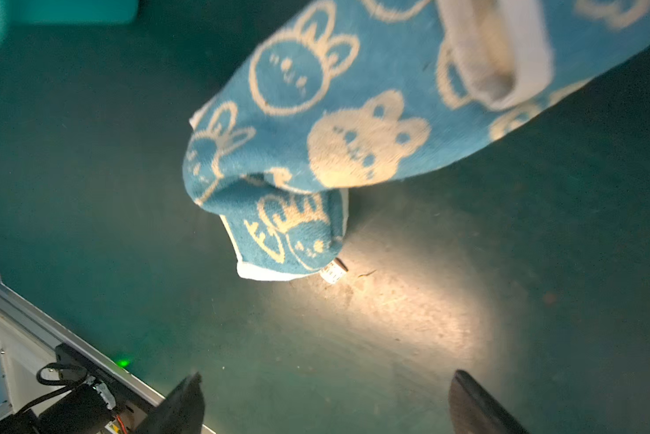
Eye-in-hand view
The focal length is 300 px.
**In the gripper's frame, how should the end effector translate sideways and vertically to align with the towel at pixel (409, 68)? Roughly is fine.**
0.04 m to the right; 0.09 m up

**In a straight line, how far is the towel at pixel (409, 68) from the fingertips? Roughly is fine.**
0.12 m

